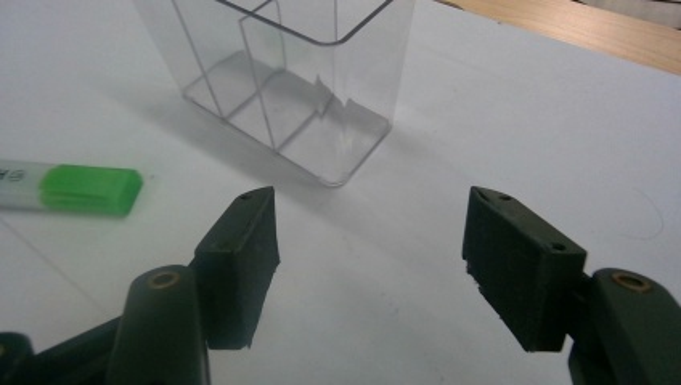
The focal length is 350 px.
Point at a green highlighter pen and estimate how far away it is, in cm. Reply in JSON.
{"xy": [66, 188], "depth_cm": 16.8}
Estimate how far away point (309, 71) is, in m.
0.129
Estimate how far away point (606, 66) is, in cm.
23.5
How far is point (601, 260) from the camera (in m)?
0.164
